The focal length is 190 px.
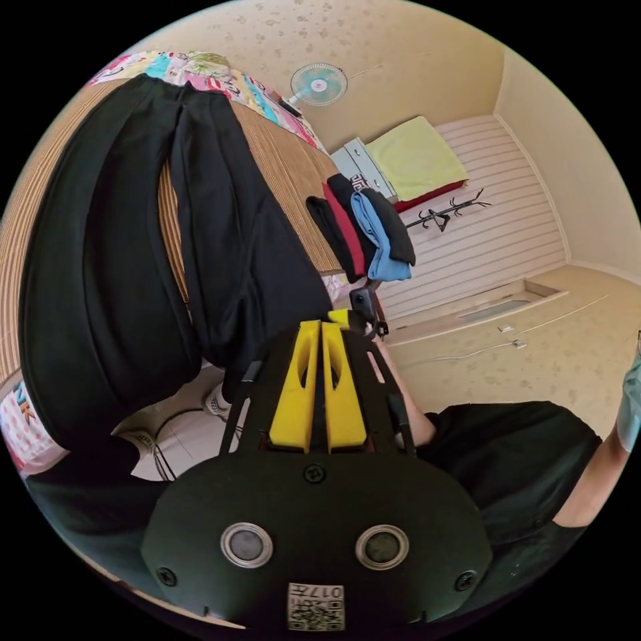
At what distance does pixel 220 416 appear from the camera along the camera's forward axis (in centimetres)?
77.1

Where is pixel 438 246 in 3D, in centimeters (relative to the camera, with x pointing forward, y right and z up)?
(220.1, 160.3, 112.4)

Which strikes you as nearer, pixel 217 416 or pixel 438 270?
pixel 217 416

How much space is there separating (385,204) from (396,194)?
1.834 meters

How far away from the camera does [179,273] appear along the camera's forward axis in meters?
0.200

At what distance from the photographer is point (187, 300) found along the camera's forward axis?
20.8 cm

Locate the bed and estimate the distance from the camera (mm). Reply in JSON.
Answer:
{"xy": [280, 159], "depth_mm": 549}

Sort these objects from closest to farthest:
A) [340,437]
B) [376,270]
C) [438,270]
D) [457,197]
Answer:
1. [340,437]
2. [376,270]
3. [457,197]
4. [438,270]

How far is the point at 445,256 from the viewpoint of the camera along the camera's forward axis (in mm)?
2222

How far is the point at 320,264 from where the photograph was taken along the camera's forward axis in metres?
0.561

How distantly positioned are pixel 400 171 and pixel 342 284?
2184 millimetres

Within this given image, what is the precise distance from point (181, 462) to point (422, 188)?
307.7cm

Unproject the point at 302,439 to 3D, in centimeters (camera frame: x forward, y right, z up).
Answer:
(6.1, -0.8, -4.1)

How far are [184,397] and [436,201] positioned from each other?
3061 mm

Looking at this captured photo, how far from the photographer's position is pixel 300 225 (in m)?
0.535

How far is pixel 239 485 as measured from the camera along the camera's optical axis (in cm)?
4.0

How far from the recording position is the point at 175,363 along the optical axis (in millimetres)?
202

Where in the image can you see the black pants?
(133,268)

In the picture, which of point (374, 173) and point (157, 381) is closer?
point (157, 381)
